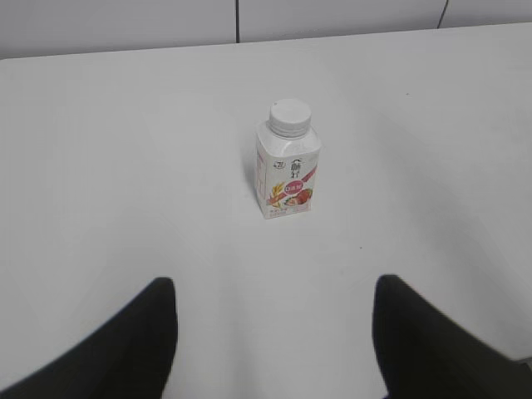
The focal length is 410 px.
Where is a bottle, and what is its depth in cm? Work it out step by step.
Position in the image: (288, 178)
Edges: (256, 158), (318, 160)
Span in the image = √((318 - 256)² + (160 - 158)²) = 62 px
Physical span ≈ 5.7 cm
Distance from the camera = focal length × physical span / span in the image = 410 × 5.7 / 62 = 37.7 cm
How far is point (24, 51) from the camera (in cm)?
65.3
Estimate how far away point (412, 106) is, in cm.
56.8
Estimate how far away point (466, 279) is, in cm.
38.5
